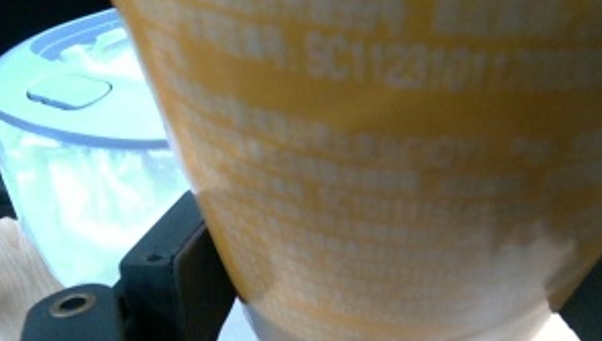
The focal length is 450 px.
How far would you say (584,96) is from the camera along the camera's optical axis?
0.04 metres

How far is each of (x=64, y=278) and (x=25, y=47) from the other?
13.0 cm

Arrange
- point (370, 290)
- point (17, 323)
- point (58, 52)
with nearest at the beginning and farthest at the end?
point (370, 290) < point (58, 52) < point (17, 323)

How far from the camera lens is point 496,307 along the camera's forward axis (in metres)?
0.06

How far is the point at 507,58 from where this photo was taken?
0.03 m

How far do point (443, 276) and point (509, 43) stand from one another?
1.17 inches

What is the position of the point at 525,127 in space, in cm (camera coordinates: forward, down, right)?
(3.7, -0.4, 2.0)

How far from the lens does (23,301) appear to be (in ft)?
1.44

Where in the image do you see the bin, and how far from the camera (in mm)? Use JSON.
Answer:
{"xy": [72, 152], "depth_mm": 189}

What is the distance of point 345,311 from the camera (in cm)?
6.0

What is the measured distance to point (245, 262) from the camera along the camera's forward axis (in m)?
0.07

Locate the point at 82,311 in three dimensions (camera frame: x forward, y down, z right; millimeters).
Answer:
(65, 20, -30)

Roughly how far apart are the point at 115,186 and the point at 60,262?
4.6 centimetres

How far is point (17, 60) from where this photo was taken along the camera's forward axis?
9.48 inches

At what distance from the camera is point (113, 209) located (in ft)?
0.62

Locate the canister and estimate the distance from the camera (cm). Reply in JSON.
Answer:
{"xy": [409, 141], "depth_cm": 3.9}

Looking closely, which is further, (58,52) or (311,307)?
(58,52)

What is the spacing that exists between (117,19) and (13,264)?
310 millimetres
